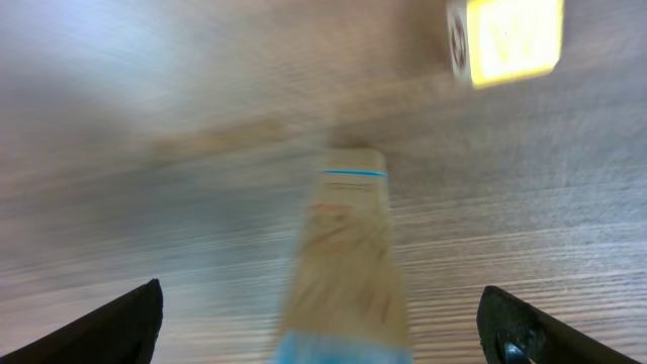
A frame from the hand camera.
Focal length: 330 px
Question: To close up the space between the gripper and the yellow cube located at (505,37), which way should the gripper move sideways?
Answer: Right.

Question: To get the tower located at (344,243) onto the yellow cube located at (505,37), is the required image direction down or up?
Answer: Up.

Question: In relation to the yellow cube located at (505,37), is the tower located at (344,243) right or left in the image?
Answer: Left.

